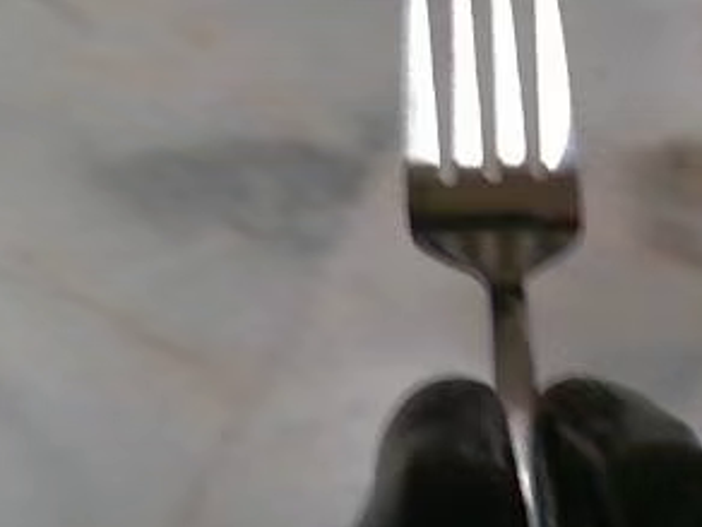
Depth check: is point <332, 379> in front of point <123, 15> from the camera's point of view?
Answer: yes
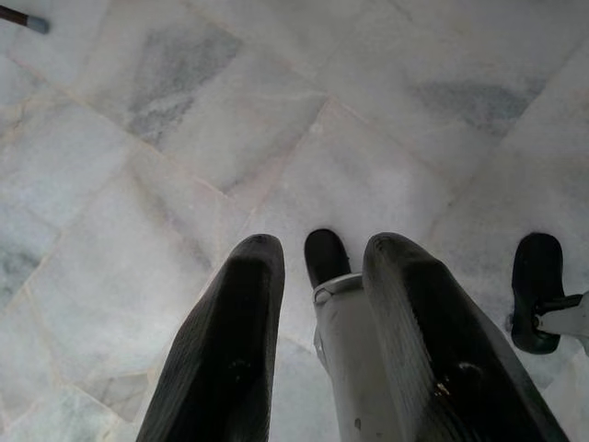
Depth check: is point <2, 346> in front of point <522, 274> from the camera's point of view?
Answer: no
